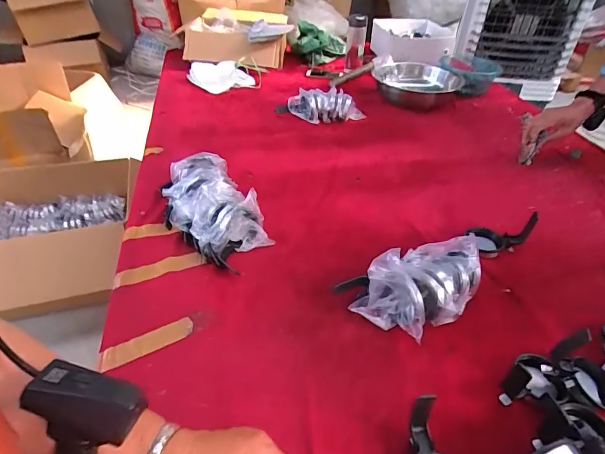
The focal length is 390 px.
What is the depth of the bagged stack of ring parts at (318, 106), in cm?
117.4
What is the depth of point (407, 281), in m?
0.560
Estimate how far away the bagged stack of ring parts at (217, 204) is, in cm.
75.1
